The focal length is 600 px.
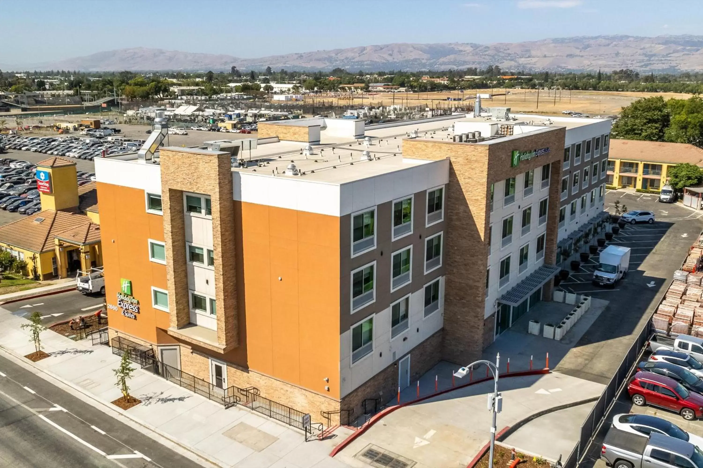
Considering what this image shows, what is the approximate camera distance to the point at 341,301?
1040 inches

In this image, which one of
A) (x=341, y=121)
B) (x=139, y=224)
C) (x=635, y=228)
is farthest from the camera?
(x=635, y=228)

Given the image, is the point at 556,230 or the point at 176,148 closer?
the point at 176,148

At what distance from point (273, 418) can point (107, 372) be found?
1103 centimetres

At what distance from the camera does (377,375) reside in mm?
29875

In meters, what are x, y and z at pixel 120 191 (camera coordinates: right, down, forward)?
(-12.82, -2.36, 33.25)

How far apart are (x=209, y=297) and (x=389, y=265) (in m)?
9.61

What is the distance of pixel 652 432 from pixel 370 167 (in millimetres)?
18630

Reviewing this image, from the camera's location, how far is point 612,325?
40.8 m

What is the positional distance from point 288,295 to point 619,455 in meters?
15.8

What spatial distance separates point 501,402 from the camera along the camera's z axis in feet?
73.6

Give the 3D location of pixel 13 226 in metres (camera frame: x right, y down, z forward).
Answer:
(-30.23, -0.64, 53.50)

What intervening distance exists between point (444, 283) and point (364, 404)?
9.24m

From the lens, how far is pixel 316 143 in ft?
150

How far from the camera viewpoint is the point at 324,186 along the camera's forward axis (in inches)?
1003

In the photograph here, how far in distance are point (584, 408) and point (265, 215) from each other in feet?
61.3

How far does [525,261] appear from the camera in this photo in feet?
137

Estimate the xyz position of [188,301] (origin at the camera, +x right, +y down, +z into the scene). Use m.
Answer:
(-8.71, 3.65, 32.09)

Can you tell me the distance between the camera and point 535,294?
44.2m

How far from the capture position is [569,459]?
24.0 meters

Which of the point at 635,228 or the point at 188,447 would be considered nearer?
the point at 188,447

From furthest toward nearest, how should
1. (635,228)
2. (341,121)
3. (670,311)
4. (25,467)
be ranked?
1. (635,228)
2. (341,121)
3. (670,311)
4. (25,467)

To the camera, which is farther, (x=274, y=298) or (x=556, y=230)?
(x=556, y=230)
